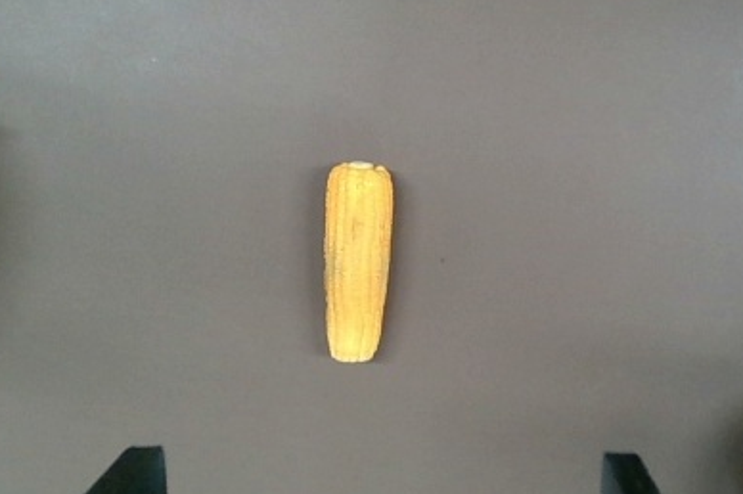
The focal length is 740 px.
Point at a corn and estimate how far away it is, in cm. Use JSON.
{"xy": [355, 198], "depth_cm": 55.4}
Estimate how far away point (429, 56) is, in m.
0.592
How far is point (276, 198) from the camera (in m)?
0.598
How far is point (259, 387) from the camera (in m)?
0.610
